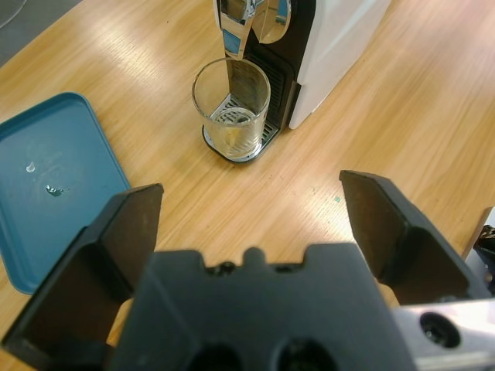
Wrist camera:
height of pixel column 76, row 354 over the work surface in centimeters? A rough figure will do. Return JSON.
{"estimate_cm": 23}
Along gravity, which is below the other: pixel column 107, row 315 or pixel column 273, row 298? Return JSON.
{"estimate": "pixel column 107, row 315"}
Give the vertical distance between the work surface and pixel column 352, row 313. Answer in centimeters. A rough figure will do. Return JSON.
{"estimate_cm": 25}
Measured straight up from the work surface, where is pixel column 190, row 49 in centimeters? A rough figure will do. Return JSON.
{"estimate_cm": 0}
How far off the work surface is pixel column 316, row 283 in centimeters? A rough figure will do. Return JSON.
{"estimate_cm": 24}
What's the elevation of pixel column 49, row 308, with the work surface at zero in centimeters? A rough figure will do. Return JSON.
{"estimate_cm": 23}
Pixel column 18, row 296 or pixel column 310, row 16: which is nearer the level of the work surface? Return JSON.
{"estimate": "pixel column 18, row 296"}
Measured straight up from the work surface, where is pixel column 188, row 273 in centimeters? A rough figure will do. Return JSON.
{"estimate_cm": 24}
